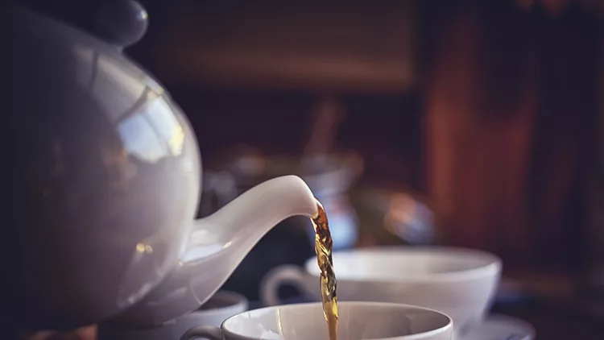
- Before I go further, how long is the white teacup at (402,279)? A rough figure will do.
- 12 cm
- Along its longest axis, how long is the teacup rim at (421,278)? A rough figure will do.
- 10 cm
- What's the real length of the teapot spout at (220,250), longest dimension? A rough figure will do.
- 9 cm
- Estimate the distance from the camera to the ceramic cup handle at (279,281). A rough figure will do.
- 60 cm
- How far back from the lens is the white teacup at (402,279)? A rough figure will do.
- 56 cm
